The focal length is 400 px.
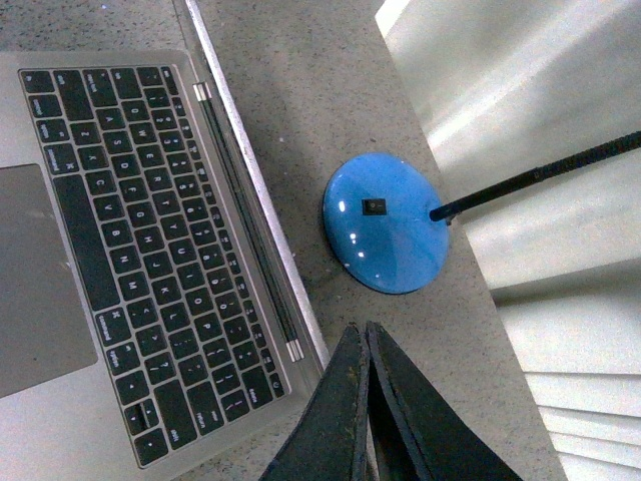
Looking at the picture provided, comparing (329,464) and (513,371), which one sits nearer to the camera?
(329,464)

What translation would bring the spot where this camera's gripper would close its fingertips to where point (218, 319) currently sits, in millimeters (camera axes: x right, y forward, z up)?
(-81, 184, -30)

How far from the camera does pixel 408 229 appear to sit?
0.36 metres

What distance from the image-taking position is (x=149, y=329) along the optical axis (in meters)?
0.26

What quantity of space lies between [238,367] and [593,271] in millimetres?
307

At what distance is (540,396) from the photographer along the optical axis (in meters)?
0.41

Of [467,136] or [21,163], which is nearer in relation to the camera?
[21,163]

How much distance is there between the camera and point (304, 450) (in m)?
0.06

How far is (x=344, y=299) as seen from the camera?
345mm

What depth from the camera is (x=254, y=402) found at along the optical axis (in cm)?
27.8

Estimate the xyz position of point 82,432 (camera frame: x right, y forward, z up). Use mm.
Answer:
(-140, 232, -110)

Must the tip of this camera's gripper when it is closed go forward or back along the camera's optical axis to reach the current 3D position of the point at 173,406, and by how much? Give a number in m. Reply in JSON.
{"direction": "forward", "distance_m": 0.155}

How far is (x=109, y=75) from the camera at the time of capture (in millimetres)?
298

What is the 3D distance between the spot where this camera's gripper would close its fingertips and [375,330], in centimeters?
1.0

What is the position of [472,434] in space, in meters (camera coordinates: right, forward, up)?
(0.025, 0.065, -0.031)

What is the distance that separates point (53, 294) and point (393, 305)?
0.26m

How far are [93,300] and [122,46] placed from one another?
203 millimetres

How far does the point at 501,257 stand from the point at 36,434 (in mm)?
405

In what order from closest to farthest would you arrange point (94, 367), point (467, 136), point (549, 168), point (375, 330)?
point (375, 330) < point (94, 367) < point (549, 168) < point (467, 136)

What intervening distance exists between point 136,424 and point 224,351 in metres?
0.07

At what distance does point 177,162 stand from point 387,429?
0.27 meters

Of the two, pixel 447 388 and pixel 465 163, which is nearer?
pixel 447 388

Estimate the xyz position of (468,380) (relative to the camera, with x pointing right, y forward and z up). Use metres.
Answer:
(0.142, 0.383, -0.130)

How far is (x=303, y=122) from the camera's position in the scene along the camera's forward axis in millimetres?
379

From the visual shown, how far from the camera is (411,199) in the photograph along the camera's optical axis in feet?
1.23

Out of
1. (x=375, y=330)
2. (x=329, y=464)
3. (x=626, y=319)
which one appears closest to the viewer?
(x=329, y=464)

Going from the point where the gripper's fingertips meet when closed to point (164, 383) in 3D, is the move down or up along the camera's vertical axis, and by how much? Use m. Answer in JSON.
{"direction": "down", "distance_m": 0.067}
